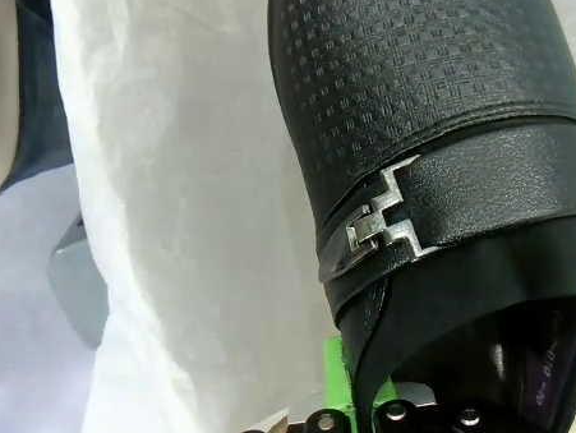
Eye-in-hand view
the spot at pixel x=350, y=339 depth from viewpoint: 12 centimetres
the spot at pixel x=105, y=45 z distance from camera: 14 centimetres
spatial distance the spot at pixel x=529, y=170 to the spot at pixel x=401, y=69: 4 centimetres
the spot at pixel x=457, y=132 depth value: 10 centimetres
